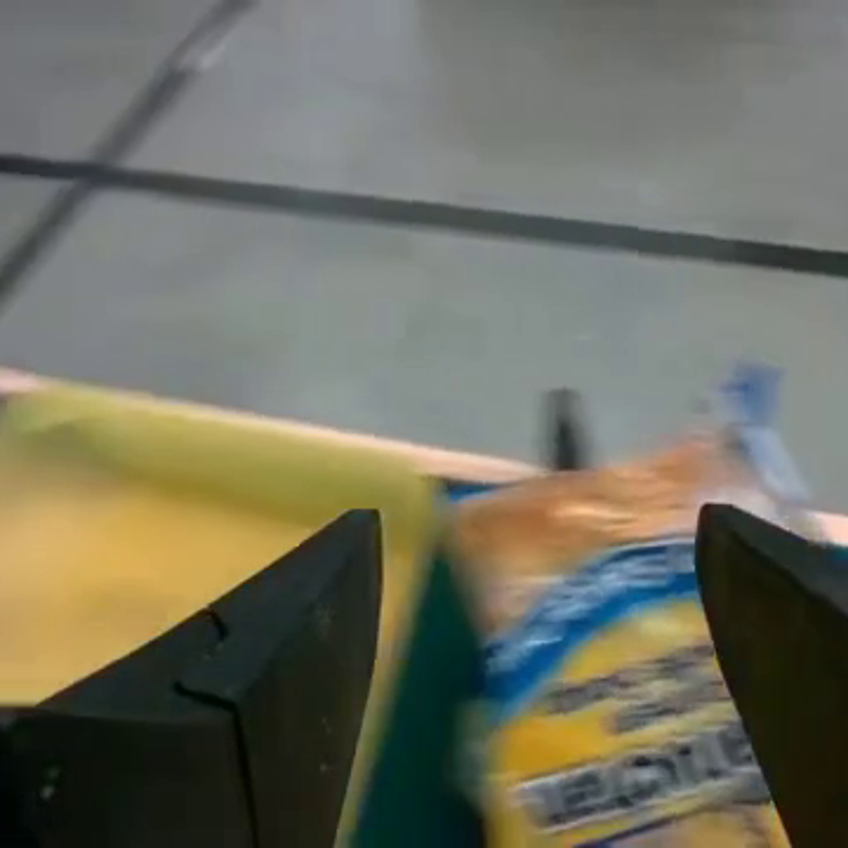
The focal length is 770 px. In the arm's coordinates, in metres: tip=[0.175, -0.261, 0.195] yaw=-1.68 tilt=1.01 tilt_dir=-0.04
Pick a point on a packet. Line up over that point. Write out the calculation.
Packet: at (615, 754)
Going straight down, the gripper lands at: (569, 759)
Offset right in the picture ≈ 0.012 m
Offset up in the picture ≈ 0.000 m
Picture right, in the arm's axes = (cos(yaw), sin(yaw)) = (cos(-1.68), sin(-1.68)) = (-0.109, -0.994)
Picture up, in the arm's axes = (-sin(yaw), cos(yaw)) = (0.994, -0.109)
Move = offset right · picture right + offset up · picture up = 0.012 · (-0.109, -0.994) + 0.000 · (0.994, -0.109) = (-0.001, -0.012) m
New position = tip + move = (0.175, -0.261) + (-0.001, -0.012) = (0.174, -0.273) m
Length of the move = √((-0.001)² + (-0.012)²) = 0.012 m
Already lined up (within 0.02 m)? 0.012 < 0.02, so yes
